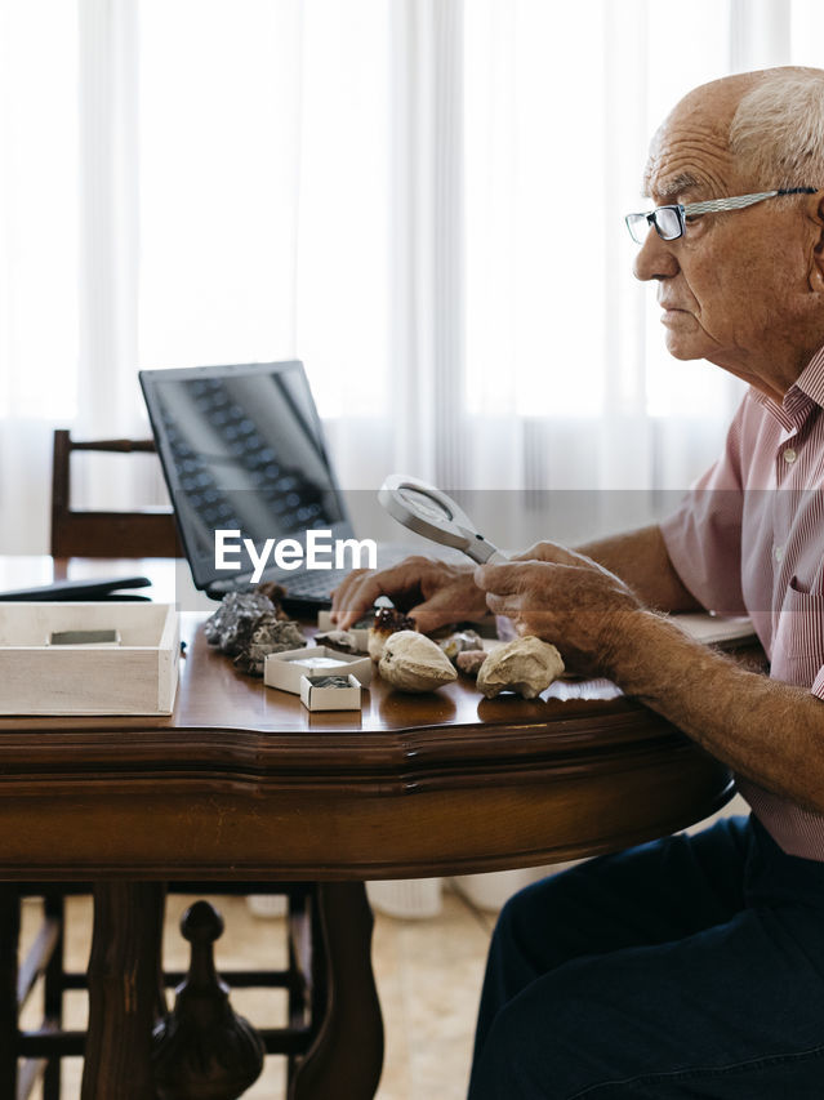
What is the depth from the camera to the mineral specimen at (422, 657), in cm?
113.1
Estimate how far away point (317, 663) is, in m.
1.146
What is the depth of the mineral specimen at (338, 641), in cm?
128.1
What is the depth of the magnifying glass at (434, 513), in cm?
127.7
